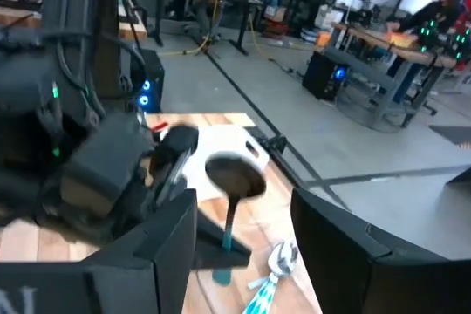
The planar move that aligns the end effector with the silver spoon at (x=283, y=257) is 8.2 centimeters right and 25.6 centimeters down.
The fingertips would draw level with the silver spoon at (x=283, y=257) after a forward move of 26.8 centimeters.
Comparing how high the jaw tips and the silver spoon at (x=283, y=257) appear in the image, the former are higher.
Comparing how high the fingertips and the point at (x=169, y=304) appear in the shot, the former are higher.
